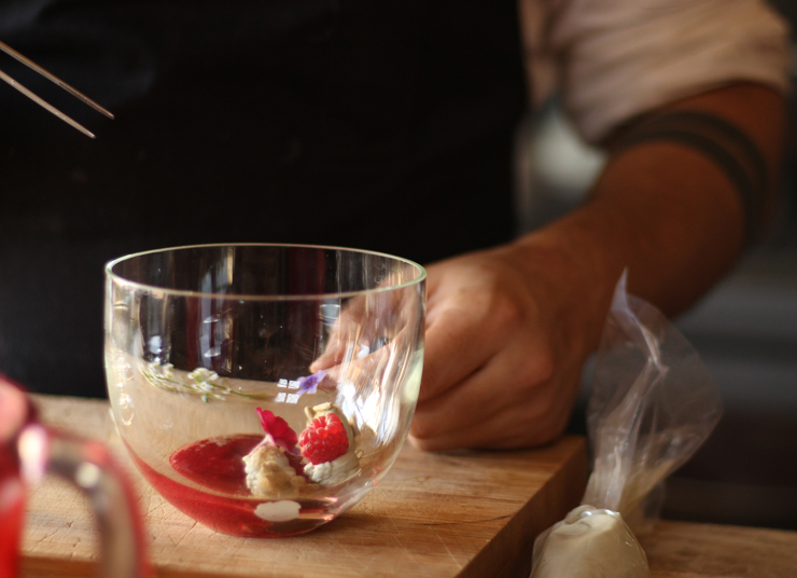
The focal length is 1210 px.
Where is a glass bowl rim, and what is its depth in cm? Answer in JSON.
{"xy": [262, 297], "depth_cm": 42.8}
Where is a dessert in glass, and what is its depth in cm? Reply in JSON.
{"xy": [263, 376], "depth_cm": 46.6}
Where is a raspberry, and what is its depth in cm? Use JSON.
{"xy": [324, 439], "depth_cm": 46.0}
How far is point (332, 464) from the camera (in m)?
0.460
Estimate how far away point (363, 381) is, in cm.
46.3
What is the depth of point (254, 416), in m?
0.478
